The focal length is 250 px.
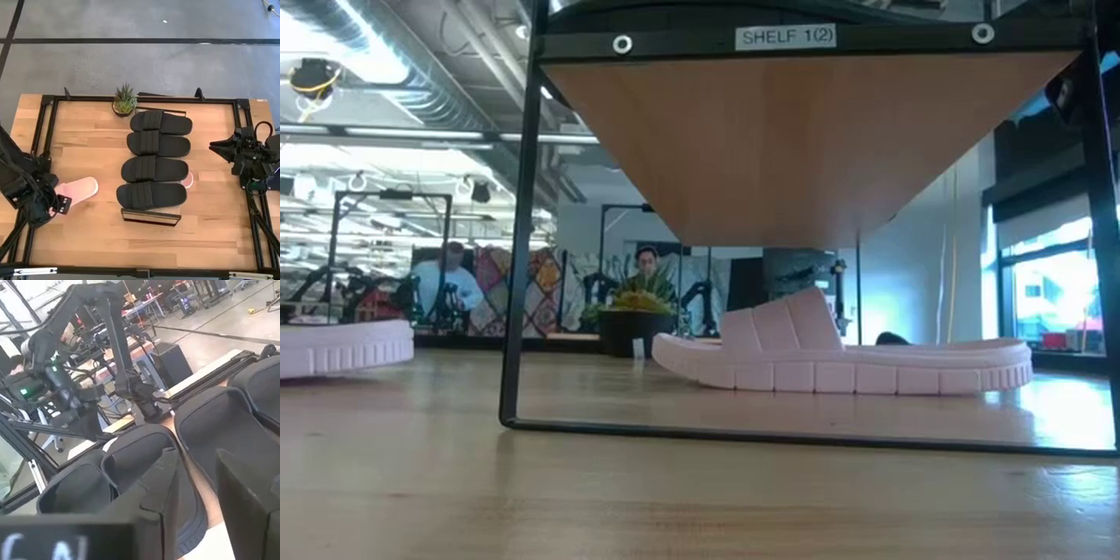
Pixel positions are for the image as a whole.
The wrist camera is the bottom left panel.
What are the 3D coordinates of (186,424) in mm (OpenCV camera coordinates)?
(56, 5, 288)

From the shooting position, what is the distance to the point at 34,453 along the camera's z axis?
2.654ft

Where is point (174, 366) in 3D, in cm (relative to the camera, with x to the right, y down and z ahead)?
(39.9, -60.2, 277.9)

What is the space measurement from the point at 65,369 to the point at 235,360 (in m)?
0.538

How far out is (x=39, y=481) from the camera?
77.5cm

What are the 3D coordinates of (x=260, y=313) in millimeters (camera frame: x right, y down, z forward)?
(1829, -1624, 3521)

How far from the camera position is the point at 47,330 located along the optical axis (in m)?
0.606

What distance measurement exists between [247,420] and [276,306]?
4002 mm

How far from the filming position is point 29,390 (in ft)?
1.986

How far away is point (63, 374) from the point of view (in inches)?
24.68

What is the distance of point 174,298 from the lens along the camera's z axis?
14.368 feet

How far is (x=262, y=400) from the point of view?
274mm

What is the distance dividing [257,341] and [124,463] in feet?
10.204

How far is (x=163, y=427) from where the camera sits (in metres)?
0.314

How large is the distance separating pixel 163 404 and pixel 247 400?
1.796ft

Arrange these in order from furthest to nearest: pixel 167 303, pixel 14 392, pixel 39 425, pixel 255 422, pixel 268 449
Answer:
pixel 167 303 → pixel 39 425 → pixel 14 392 → pixel 255 422 → pixel 268 449

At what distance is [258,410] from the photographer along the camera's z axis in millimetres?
267

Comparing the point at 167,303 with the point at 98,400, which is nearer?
the point at 98,400

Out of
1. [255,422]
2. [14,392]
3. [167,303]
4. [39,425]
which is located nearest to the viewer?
[255,422]

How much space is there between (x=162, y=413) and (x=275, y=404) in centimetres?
52.1

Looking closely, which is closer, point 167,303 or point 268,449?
point 268,449

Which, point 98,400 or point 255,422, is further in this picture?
point 98,400

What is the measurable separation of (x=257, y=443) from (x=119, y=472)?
163 mm
